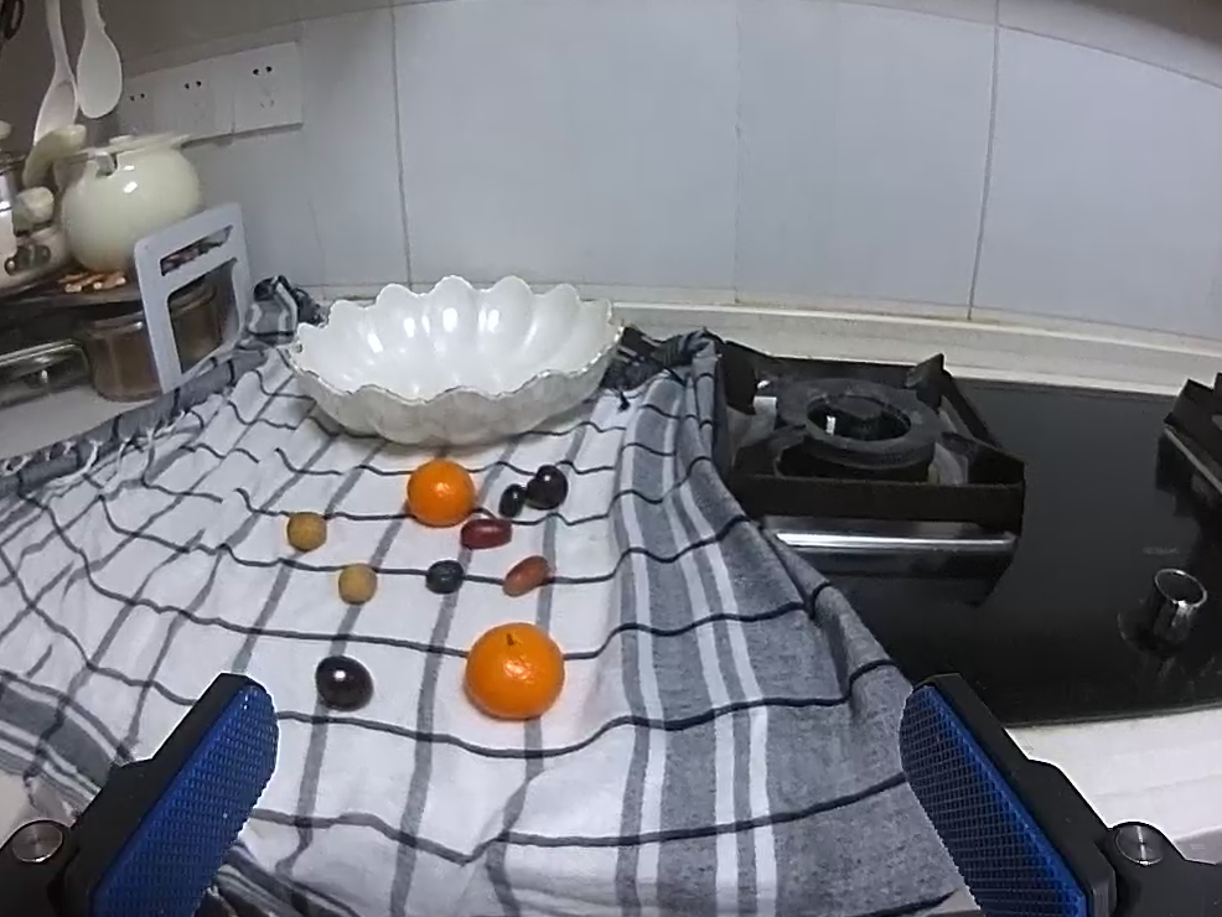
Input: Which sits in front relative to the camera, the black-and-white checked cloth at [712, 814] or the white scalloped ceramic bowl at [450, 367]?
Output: The black-and-white checked cloth.
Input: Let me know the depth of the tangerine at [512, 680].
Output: ~33.5 cm.
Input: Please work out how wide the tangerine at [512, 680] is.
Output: ~4.6 cm.
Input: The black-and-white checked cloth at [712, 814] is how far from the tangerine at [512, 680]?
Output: ~10.8 cm.
